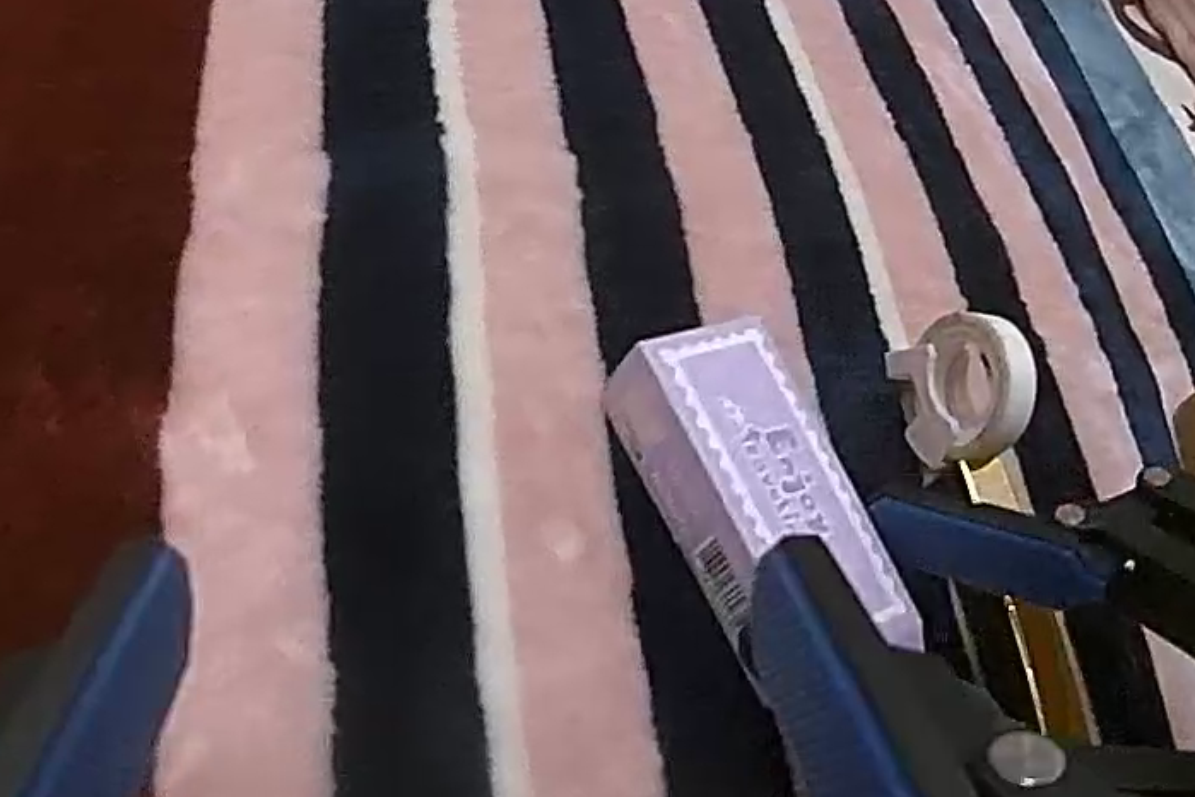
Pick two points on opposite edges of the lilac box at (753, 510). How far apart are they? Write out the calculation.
Real size ~ 4.0 cm
Opposite edges: (681, 550), (839, 464)
Size in the image = sqrt((839 - 681)**2 + (550 - 464)**2) = 180 px
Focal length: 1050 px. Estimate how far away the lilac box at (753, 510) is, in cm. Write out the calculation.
Depth = focal length * real size / size in the image = 1050 * 4.0 / 180 = 23.3 cm
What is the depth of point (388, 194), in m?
0.264
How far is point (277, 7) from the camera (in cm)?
29.2
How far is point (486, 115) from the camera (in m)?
0.293
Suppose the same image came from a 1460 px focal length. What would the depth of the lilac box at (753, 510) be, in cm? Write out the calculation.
Depth = focal length * real size / size in the image = 1460 * 4.0 / 180 = 32.4 cm
